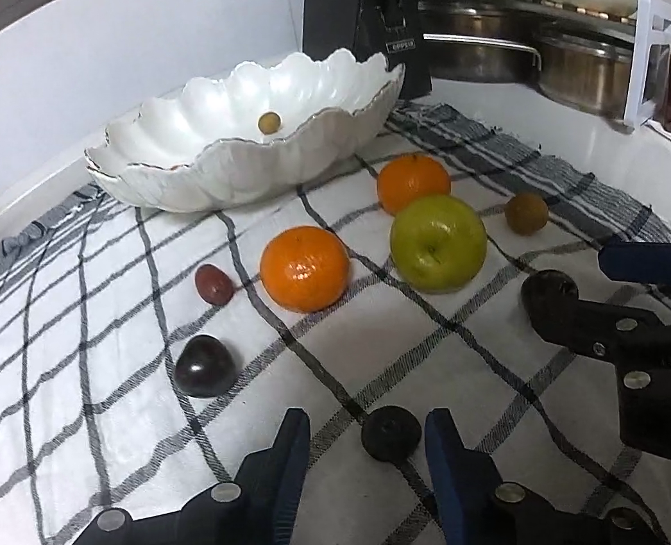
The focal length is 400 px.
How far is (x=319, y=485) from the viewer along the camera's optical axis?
0.132m

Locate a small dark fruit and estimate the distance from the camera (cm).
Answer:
(390,432), 13.3 cm

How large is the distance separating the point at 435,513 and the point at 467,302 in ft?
0.340

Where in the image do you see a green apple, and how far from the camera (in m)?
[437, 251], 0.173 m

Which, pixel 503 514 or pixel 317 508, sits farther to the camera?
pixel 317 508

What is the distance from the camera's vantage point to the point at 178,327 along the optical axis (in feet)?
0.679

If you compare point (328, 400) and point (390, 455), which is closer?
point (390, 455)

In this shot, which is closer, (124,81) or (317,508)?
(317,508)

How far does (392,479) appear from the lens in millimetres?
129

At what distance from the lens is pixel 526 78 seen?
0.465 metres

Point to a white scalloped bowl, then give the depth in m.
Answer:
(306, 158), 0.246 m

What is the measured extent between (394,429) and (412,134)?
288 millimetres

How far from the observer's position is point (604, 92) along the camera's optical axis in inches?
13.76

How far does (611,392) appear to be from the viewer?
0.135 m

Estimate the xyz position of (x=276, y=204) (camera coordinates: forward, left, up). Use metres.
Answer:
(0.283, 0.043, 0.049)

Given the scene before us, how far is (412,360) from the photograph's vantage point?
0.167 metres

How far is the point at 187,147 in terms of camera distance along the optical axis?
1.271ft

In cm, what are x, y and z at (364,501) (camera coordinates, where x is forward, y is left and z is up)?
(12.4, -0.9, -8.2)

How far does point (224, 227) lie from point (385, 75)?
195 mm

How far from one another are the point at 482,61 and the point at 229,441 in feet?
1.706
